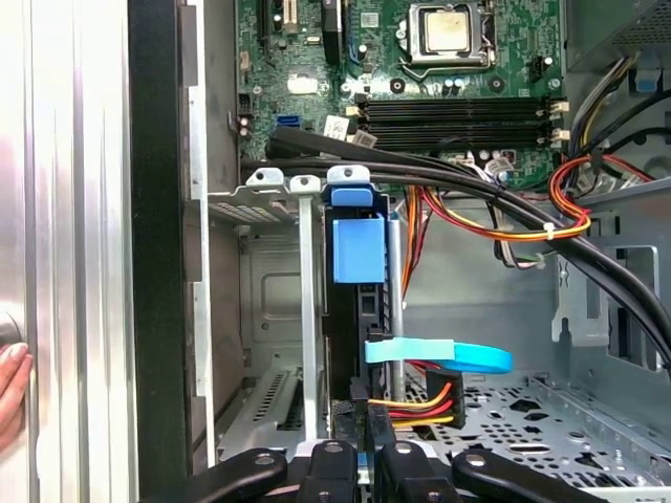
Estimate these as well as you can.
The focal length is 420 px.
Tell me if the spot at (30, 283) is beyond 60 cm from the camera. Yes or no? no
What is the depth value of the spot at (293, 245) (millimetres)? 323 mm or so.
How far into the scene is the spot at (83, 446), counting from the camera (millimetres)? The depth is 328 mm.
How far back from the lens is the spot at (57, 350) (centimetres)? Roughly 32.7 cm.
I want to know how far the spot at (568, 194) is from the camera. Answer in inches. I'd estimate 11.6 in.
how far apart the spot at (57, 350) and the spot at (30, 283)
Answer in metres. 0.058 m
